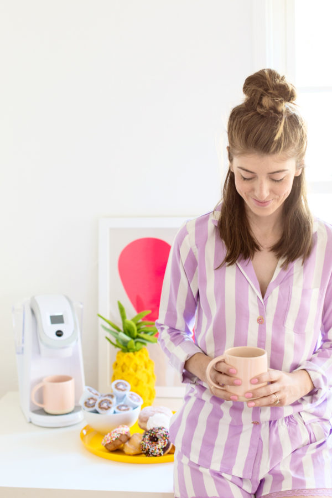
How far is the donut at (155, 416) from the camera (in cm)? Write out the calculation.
Edges: (138, 417), (171, 417)
Physical size ≈ 8.5 cm
Apparent size = 171 - 138 = 33 px
Focal length ≈ 560 px
Distance = focal length * physical size / apparent size = 560 * 8.5 / 33 = 144.2 cm
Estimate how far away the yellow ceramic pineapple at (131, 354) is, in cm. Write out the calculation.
Edges: (120, 302), (142, 407)
Physical size ≈ 30.6 cm
Apparent size = sqrt((142 - 120)^2 + (407 - 302)^2) = 107 px
Distance = focal length * physical size / apparent size = 560 * 30.6 / 107 = 160.1 cm
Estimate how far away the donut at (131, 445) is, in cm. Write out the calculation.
Edges: (134, 433), (134, 455)
Physical size ≈ 5.2 cm
Apparent size = 455 - 433 = 22 px
Distance = focal length * physical size / apparent size = 560 * 5.2 / 22 = 132.4 cm
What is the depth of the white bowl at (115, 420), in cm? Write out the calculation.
Edges: (83, 416), (140, 412)
Physical size ≈ 14.0 cm
Apparent size = sqrt((140 - 83)^2 + (416 - 412)^2) = 57 px
Distance = focal length * physical size / apparent size = 560 * 14.0 / 57 = 137.5 cm
